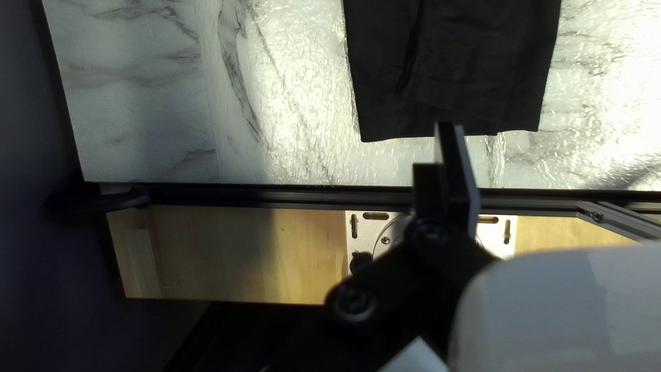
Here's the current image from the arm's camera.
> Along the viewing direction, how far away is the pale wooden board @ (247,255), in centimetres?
It's about 57.4 centimetres away.
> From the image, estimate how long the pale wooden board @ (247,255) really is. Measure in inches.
11.0 inches.
